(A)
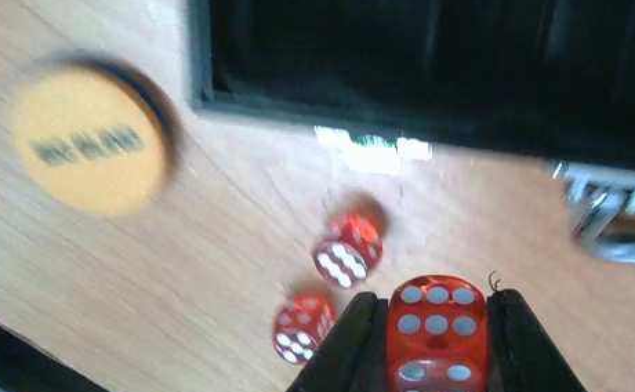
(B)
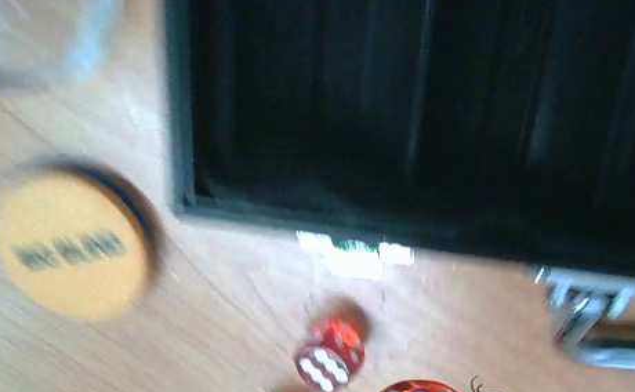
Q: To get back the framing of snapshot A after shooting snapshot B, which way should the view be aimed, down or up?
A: Down
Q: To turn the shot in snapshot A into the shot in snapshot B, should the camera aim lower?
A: No
